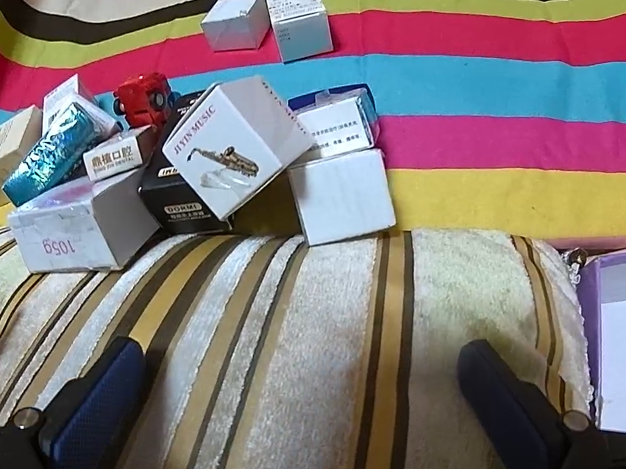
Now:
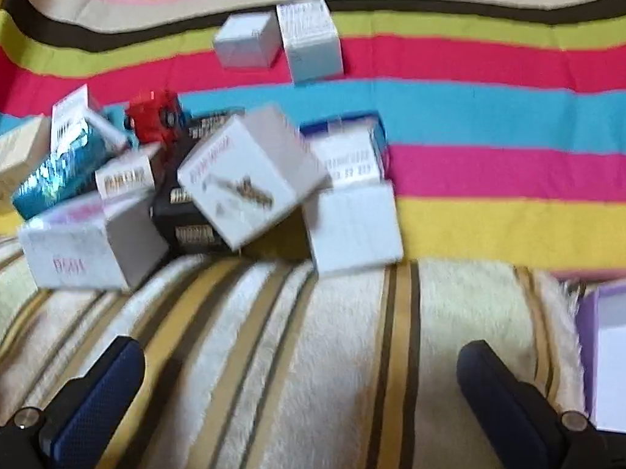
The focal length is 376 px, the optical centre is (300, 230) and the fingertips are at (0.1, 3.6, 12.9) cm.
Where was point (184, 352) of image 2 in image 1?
[172, 328]
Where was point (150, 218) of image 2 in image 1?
[138, 195]
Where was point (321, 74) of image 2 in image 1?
[311, 52]
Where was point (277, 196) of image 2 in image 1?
[261, 163]
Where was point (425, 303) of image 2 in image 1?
[418, 273]
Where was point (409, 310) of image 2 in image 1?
[402, 280]
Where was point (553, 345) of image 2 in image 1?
[555, 315]
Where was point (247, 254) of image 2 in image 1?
[236, 228]
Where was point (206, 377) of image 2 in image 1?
[194, 351]
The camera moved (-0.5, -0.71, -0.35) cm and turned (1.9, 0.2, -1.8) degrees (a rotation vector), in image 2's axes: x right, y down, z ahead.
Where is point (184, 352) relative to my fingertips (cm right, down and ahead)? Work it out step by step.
Match in image 1: (172, 328)
Lens distortion: small
Corrected for the turn = (172, 328) rotated by (-1.9, -0.2, 1.8) degrees = (166, 337)
Parallax in x = 166 - 184 = -18 px
Pixels from centre = 166 - 300 = -134 px
Depth = (focal length * move right - pixels from centre * move ahead) / parallax = (376 * (-0.5) - (-134) * (-0.35)) / (-18) = (-188 - 46.9) / (-18) = -234.9 / (-18) = 13.1 cm
Right of the camera ~ -4.4 cm
Down from the camera ~ 4.6 cm
From the fingertips = (right, down, depth) - fingertips = (-4.4, 4.6, 13.1) - (0.1, 3.6, 12.9) = (-4.5, 1.0, 0.2) cm
Is that point where the fingertips would close? maybe
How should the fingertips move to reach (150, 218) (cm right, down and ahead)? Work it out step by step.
Match in image 1: (138, 195)
Lens distortion: too large to triangulate
Estimated depth ~ 17.5 cm
Right of the camera ~ -7.4 cm
Down from the camera ~ -0.6 cm
From the fingertips = (right, down, depth) - fingertips = (-7.4, -0.6, 17.5) - (0.1, 3.6, 12.9) = (-7.5, -4.2, 4.6) cm
Is that point where the fingertips would close? no
